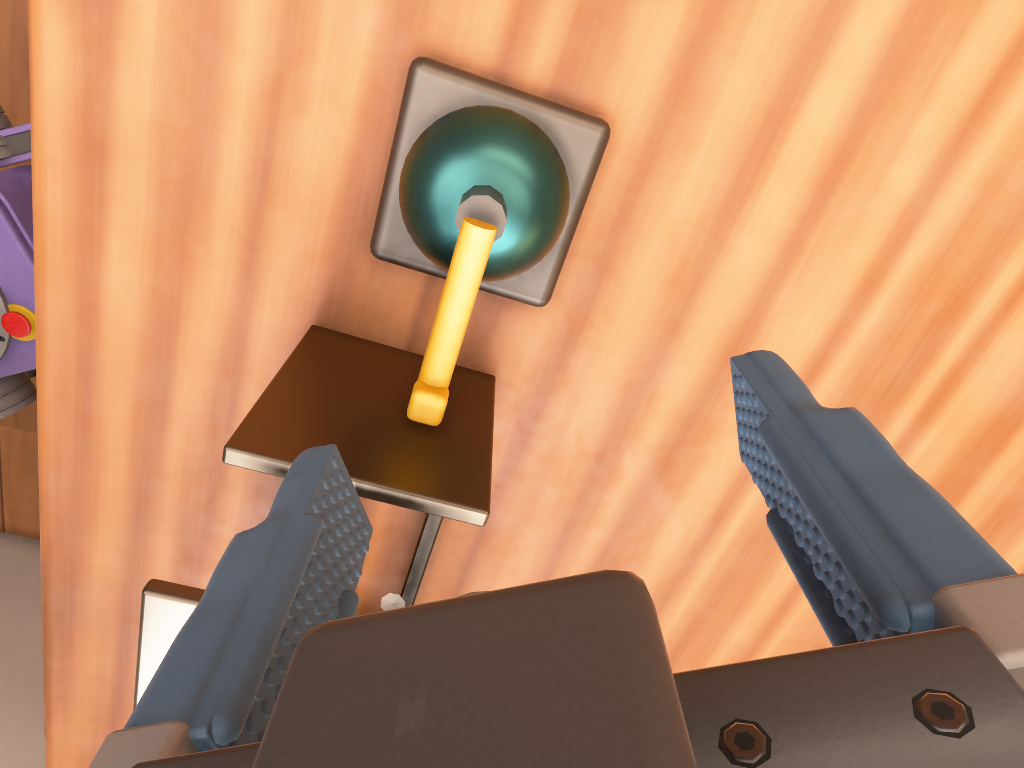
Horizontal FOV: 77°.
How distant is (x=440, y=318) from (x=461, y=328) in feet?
0.036

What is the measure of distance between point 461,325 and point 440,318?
0.034ft

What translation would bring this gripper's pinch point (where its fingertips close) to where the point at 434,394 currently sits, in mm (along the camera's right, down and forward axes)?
(-44, -11, 157)

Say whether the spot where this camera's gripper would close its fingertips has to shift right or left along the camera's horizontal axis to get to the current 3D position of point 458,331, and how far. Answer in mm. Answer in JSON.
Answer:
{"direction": "left", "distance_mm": 32}

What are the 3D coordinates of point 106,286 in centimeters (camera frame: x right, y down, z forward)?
(-24.5, -5.9, 38.8)

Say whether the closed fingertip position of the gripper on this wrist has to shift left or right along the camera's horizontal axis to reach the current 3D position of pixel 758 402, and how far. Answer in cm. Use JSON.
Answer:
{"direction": "right", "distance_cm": 4.3}

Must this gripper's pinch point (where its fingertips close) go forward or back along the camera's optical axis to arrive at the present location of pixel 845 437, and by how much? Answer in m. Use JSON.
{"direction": "back", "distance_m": 0.048}

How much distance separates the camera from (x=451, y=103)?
32.8 centimetres

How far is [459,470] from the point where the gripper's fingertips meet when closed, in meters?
0.161

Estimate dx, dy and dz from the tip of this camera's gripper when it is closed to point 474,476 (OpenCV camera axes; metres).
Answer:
(-0.025, 0.029, 0.155)

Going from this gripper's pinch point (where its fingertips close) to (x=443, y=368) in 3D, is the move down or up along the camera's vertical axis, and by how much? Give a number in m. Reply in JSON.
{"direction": "up", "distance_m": 0.023}

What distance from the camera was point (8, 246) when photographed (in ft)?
2.433

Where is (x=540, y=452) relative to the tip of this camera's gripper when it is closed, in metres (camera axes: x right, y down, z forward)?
(0.013, 0.031, 0.287)

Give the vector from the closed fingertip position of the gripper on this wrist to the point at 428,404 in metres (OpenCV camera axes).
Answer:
(-0.047, -0.006, 0.157)

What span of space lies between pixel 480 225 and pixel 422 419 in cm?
9.8

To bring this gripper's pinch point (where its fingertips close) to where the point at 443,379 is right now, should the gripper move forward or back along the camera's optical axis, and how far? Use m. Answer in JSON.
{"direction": "forward", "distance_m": 0.163}

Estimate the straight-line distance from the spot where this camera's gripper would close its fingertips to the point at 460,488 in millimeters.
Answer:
150

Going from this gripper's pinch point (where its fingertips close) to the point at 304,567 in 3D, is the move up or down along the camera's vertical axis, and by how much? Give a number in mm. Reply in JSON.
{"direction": "down", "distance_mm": 19}

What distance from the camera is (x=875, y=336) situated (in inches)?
15.94

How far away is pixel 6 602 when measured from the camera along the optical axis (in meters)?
1.307
